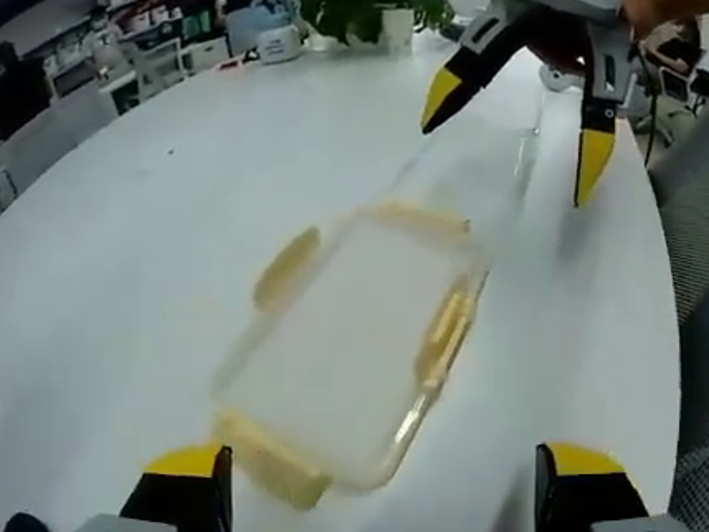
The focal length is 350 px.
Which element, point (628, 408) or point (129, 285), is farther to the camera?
point (129, 285)

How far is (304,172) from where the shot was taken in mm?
332

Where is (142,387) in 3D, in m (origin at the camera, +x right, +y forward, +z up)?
(-0.138, 0.184, -0.073)

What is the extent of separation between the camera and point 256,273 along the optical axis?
0.790ft

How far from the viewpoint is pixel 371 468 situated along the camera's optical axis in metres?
0.140

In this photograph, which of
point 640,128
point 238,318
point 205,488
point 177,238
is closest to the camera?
point 205,488

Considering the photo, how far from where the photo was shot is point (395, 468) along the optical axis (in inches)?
5.47

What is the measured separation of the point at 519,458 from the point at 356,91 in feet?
1.742

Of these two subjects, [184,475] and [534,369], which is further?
[534,369]

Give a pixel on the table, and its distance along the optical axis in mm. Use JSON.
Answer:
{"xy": [126, 250], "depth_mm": 293}

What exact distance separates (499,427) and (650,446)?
0.089m

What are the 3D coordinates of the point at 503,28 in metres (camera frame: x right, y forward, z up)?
(0.094, 0.183, 0.165)

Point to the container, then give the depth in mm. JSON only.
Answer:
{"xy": [357, 349], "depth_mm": 187}

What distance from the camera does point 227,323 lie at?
212mm

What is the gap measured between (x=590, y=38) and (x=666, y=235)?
0.720 ft

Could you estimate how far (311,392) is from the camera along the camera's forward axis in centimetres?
17.2

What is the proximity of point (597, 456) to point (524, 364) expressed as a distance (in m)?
0.090

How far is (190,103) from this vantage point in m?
0.662

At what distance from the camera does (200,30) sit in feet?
8.824
